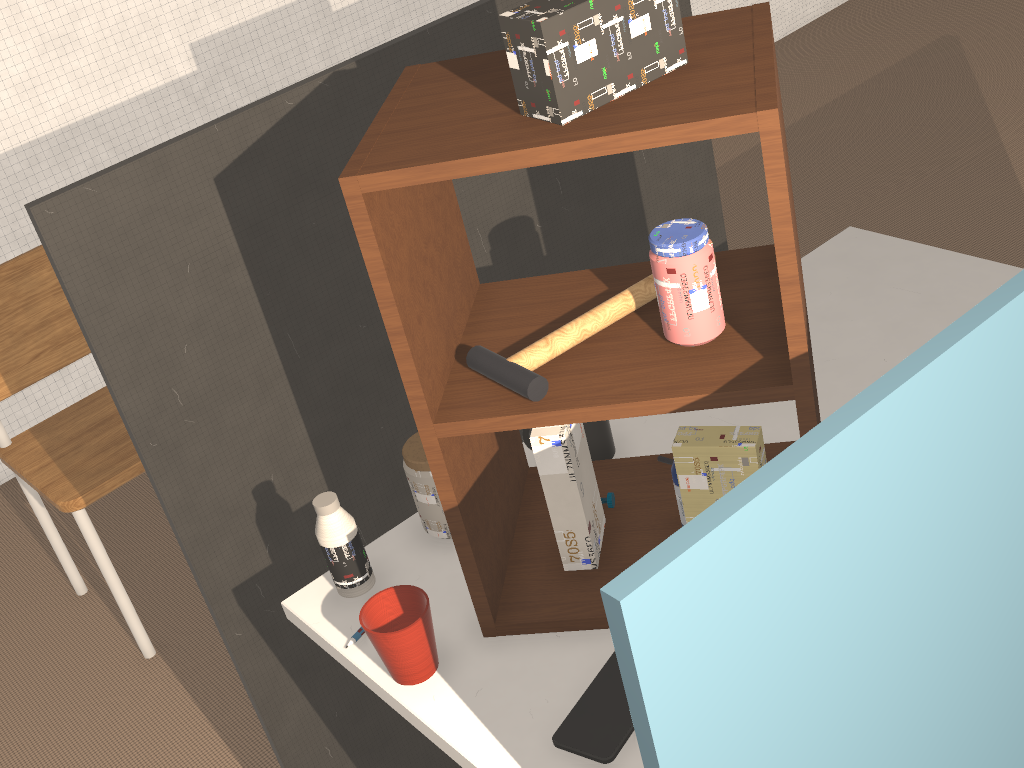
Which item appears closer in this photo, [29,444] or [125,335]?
[125,335]

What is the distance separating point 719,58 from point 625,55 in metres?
0.101

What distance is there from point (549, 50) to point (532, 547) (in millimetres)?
650

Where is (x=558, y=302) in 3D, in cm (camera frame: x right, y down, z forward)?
(5.3, -9.3, 148.6)

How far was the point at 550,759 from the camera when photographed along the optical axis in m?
1.304

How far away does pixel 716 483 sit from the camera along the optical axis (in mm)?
1388

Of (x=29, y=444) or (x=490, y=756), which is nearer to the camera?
(x=490, y=756)

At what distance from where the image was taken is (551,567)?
152.9cm

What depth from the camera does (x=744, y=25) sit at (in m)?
1.296

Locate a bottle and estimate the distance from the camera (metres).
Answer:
(342, 547), 1.553 metres

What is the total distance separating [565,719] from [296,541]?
0.757 m

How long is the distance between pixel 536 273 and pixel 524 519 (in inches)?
24.22

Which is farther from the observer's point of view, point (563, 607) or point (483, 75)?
point (563, 607)

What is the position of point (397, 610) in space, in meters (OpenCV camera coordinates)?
(-0.128, 0.254, 1.460)

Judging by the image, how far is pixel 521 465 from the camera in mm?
1673

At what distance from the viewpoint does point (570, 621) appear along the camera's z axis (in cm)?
144.7

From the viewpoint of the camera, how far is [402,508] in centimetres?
209.1

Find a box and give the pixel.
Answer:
(588,52)

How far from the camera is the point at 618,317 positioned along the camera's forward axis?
4.615 ft
